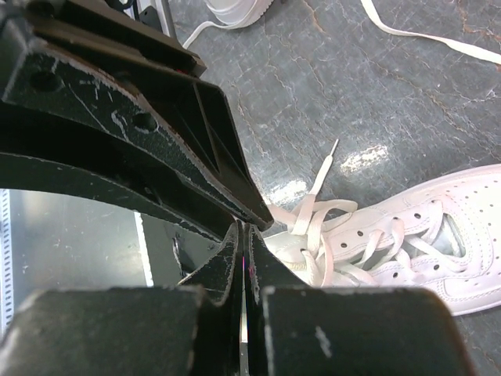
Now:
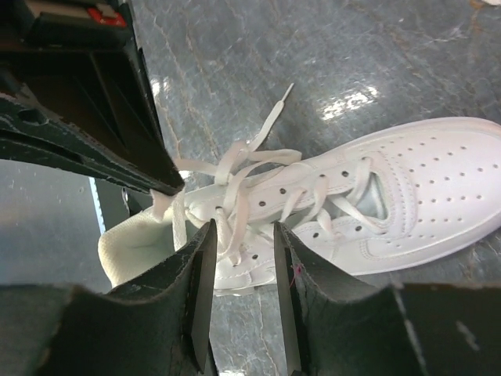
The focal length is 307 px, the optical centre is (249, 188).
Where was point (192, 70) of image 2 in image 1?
[243, 133]
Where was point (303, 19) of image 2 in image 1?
[347, 88]
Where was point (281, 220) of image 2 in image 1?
[362, 260]
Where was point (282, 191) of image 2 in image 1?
[360, 233]
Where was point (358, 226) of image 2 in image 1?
[436, 265]
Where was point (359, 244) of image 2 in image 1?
[437, 284]
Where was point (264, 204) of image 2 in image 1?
[346, 245]
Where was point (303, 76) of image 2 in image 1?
[351, 134]
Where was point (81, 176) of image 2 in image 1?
[130, 233]
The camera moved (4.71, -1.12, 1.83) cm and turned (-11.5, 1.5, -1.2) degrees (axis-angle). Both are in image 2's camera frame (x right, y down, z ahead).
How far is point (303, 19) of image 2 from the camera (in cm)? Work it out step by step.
Match in image 1: (347, 88)
Lens distortion: small
Corrected for the turn = (347, 88) rotated by (11.5, -1.5, 1.2) degrees = (350, 18)
Shift in x = 350 - 303 = 47 px
Pixels from centre = 350 - 249 = 101 px
Depth = (focal length * move right - pixels from centre * move ahead) / shift = (307 * 4.71 - 101 * 1.83) / 47 = (1445.97 - 184.83) / 47 = 1261.14 / 47 = 26.8 cm
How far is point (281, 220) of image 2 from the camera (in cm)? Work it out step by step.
Match in image 1: (362, 260)
Lens distortion: small
Corrected for the turn = (362, 260) rotated by (11.5, -1.5, 1.2) degrees = (349, 199)
Shift in x = 349 - 281 = 68 px
Pixels from centre = 349 - 249 = 100 px
Depth = (focal length * move right - pixels from centre * move ahead) / shift = (307 * 4.71 - 100 * 1.83) / 68 = (1445.97 - 183) / 68 = 1262.97 / 68 = 18.6 cm
